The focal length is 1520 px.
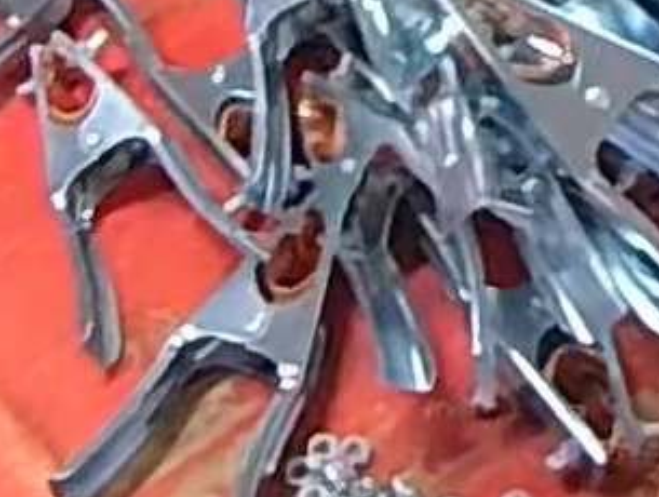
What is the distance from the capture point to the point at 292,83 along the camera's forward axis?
2.218 ft

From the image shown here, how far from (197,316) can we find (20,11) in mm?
200

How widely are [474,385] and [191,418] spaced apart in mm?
113

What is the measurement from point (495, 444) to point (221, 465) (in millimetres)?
107

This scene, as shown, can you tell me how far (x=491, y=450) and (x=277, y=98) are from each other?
181 millimetres

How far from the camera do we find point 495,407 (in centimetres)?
60.3

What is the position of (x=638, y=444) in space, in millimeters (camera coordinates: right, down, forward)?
(115, 73, 572)

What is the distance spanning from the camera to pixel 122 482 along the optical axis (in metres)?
0.590

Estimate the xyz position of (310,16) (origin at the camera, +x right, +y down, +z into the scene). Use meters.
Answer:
(-0.009, -0.104, 0.678)

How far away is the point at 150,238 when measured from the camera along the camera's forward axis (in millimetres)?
662

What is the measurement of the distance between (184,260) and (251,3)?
0.394 ft

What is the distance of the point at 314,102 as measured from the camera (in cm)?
67.2

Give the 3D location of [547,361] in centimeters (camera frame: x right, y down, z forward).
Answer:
(8.5, 4.4, 59.6)

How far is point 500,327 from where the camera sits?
0.611 metres

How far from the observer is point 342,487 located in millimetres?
579

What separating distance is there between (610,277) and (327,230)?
4.62 inches

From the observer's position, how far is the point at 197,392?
2.015ft

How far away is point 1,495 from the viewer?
0.592 metres
